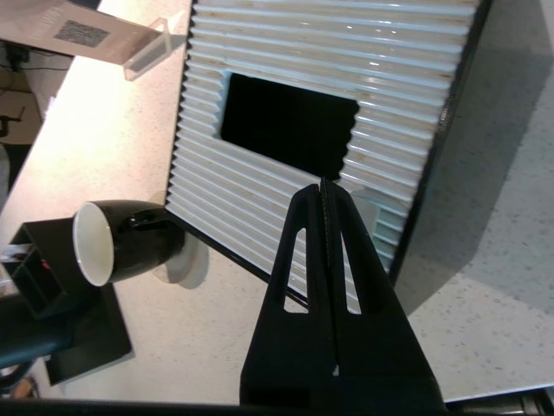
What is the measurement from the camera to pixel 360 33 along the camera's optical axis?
12.3 cm

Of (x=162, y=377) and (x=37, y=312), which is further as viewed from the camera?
(x=37, y=312)

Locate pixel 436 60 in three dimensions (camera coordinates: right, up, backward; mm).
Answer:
(47, 43, -108)

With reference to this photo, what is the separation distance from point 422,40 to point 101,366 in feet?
2.321

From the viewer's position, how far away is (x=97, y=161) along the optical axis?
58.3 centimetres

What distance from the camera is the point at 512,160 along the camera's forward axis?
0.741 ft

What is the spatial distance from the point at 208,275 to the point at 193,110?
0.281 meters

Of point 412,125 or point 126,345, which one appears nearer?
point 412,125

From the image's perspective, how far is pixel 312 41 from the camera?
0.445 feet

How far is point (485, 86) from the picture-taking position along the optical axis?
23.2cm

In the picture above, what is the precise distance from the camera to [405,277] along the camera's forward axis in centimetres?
27.8

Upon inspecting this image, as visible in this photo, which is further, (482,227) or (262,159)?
(482,227)

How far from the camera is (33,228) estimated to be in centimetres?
55.8

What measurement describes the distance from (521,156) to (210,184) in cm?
18.8

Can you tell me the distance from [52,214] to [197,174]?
0.658 m

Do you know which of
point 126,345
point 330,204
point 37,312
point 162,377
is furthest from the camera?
point 37,312

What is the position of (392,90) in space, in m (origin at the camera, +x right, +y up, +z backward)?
(0.037, 0.037, -0.118)

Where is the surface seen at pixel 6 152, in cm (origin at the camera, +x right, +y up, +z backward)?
(-73.2, 15.1, -104.0)

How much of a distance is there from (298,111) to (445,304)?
19.2 centimetres

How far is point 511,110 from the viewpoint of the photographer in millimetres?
224

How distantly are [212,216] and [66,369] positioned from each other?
2.445 feet

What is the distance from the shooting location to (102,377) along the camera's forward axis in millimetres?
648

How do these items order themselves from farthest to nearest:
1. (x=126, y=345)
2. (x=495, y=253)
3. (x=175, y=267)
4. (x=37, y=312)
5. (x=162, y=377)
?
1. (x=37, y=312)
2. (x=126, y=345)
3. (x=162, y=377)
4. (x=175, y=267)
5. (x=495, y=253)
